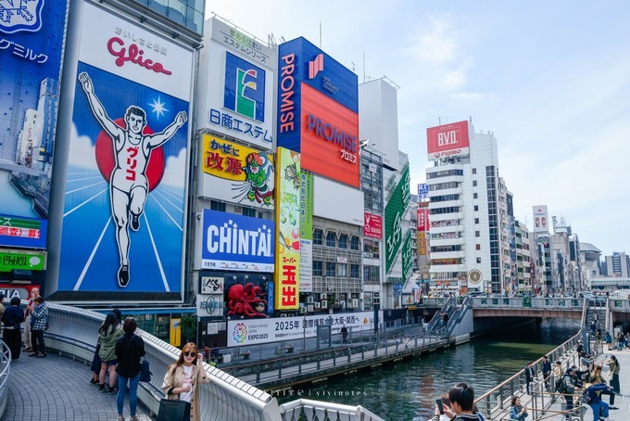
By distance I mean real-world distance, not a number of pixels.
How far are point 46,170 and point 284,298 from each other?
75.7 feet

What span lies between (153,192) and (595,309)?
46.6m

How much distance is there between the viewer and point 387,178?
69.8 m

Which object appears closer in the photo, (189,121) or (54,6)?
(54,6)

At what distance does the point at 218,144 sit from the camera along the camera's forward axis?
40.9 meters

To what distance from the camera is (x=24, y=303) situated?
59.1ft

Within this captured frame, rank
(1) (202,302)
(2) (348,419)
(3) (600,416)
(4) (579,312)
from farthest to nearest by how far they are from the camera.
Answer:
(4) (579,312) > (1) (202,302) > (3) (600,416) > (2) (348,419)

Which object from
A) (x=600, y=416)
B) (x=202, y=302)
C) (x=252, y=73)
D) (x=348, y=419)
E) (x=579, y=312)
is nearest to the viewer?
(x=348, y=419)

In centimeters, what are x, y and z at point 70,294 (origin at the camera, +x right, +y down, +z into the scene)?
(-1477, 507, 2961)

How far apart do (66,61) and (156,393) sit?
2868 centimetres

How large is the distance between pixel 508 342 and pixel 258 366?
41.1 metres

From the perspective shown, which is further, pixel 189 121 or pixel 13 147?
pixel 189 121

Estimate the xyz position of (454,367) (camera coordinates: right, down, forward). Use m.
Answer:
(11.65, 13.12, 40.88)

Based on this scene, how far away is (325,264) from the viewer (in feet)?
177

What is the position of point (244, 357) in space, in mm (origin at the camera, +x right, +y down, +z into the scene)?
(-4341, 8993, 29969)

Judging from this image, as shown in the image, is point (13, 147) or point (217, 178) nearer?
point (13, 147)

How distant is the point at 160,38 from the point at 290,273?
23.0 meters

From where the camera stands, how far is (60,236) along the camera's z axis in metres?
29.5

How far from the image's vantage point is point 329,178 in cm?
5653

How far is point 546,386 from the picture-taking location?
24.4 meters

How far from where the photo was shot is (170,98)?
122 ft

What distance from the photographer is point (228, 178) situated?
41.4 m

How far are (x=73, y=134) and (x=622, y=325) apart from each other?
66229 millimetres
